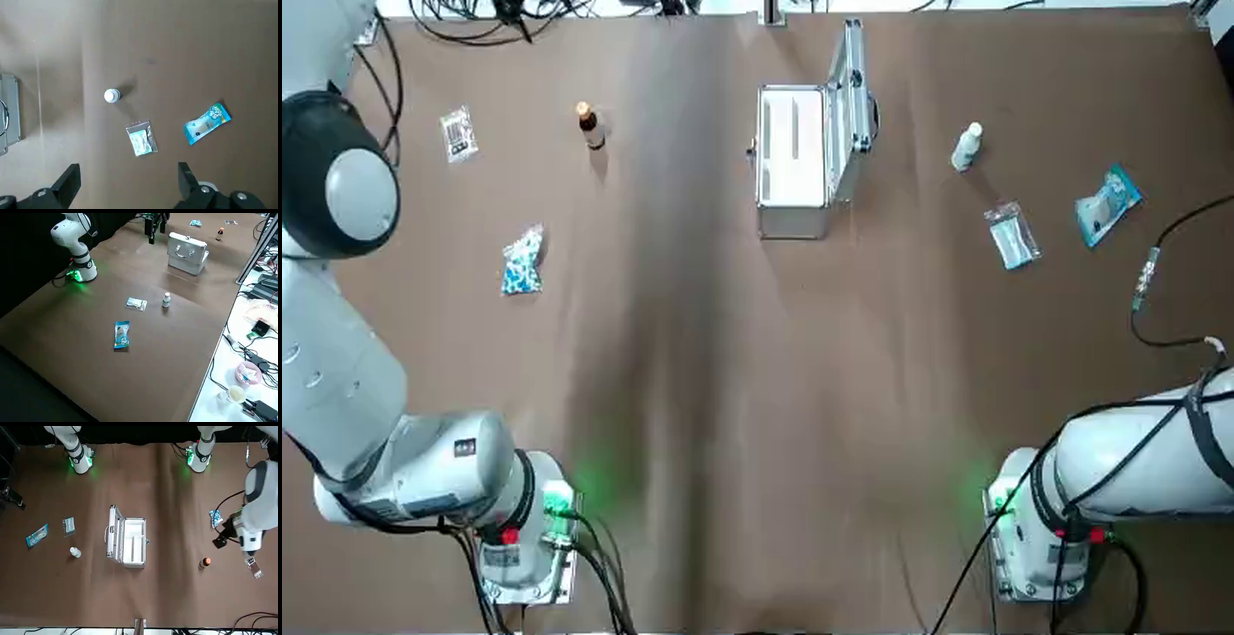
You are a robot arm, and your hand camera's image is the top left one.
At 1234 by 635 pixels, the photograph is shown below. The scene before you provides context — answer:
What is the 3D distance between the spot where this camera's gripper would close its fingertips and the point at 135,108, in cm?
46.4

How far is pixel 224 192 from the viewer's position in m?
0.637

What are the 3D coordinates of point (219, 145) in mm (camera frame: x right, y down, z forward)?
(297, 150, 620)

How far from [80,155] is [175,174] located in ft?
1.222

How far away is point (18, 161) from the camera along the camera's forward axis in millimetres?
649

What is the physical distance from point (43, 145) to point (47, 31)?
423 millimetres

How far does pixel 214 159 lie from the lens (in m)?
0.626

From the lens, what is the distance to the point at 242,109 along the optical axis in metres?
0.606

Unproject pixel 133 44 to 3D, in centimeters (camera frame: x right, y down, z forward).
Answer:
(-2.3, -21.3, 59.7)

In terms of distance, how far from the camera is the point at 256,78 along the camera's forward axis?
595 mm

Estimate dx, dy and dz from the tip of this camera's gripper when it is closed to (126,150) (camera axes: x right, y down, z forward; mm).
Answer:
(-40, 117, 477)

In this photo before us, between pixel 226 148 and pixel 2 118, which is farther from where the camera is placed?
pixel 226 148

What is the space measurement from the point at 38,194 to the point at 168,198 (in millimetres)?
654

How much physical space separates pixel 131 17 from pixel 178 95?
0.321 metres

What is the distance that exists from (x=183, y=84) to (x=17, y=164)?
27.84 inches

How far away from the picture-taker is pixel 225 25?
582mm

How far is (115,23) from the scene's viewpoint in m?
0.591

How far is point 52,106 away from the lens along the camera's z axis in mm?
625

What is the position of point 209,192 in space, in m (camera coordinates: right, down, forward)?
(0.039, 0.049, 0.093)

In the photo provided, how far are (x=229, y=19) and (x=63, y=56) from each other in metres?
0.600

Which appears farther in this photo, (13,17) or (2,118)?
(13,17)

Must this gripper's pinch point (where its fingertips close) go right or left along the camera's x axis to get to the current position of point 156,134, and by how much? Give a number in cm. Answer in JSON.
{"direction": "right", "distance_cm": 7.0}

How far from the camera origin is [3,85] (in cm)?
55.0

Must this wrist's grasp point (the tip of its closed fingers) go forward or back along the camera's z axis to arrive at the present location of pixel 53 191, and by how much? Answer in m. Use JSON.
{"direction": "back", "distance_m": 0.053}
